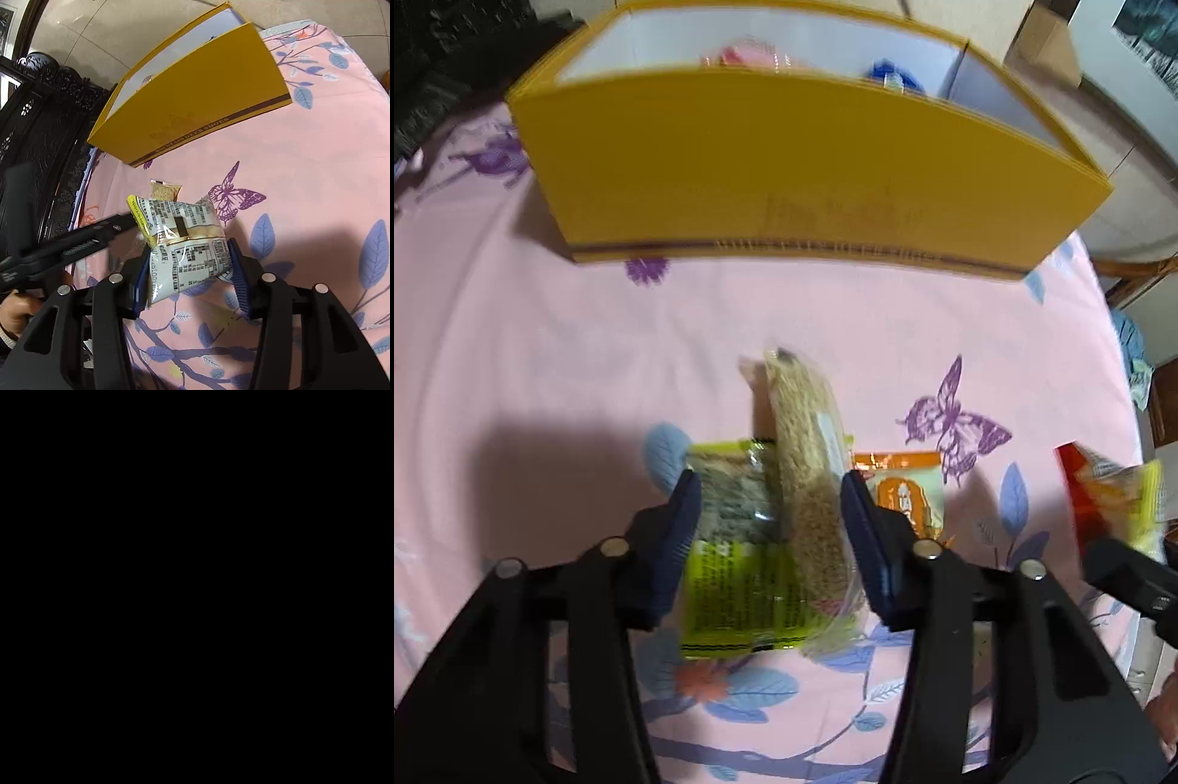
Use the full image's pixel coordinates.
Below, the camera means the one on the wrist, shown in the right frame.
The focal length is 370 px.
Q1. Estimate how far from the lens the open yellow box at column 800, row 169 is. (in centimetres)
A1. 14.6 centimetres

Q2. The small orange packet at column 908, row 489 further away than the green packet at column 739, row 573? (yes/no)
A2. Yes

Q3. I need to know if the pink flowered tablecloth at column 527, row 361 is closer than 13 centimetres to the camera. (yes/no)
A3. No

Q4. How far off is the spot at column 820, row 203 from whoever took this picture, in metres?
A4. 0.169 metres

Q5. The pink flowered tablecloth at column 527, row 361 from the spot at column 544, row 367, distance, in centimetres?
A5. 1.3 centimetres

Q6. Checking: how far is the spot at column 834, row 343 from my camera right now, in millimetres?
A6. 200 millimetres

